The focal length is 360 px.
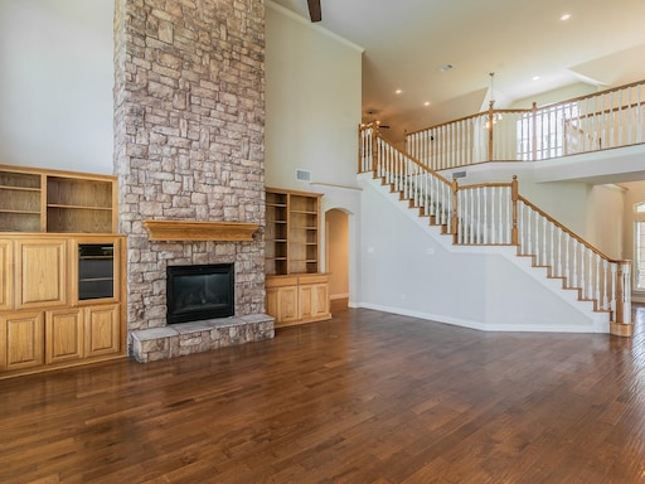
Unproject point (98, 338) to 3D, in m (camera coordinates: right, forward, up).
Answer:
(-2.70, 4.54, -1.18)

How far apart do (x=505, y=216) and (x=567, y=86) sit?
6.08 m

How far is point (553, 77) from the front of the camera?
906cm

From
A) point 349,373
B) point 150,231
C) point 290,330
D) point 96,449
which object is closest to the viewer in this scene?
point 96,449

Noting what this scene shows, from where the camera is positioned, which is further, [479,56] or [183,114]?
[479,56]

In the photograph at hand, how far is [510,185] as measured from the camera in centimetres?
583

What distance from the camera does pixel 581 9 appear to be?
642 centimetres

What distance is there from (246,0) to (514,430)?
6558mm

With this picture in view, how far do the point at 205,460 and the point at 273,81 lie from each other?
21.0ft

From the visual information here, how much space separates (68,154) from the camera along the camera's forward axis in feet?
16.1

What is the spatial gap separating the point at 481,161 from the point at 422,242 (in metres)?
2.60

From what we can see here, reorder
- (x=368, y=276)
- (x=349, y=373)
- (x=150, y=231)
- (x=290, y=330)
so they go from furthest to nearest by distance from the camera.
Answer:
(x=368, y=276) > (x=290, y=330) > (x=150, y=231) > (x=349, y=373)

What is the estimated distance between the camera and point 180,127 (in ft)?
16.9

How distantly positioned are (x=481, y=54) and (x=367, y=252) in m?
5.20

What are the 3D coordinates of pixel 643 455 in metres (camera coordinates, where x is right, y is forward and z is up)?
(2.16, 2.31, -1.44)

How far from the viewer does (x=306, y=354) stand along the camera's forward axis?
465 cm

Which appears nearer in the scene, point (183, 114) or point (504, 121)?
point (183, 114)

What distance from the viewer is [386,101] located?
11.1 meters

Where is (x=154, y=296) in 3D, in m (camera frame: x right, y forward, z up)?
(-2.21, 4.91, -0.73)

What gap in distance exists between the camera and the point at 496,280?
5.77m

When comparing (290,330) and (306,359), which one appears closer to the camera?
(306,359)

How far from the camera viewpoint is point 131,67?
4.79 m

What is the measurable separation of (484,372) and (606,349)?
213 cm
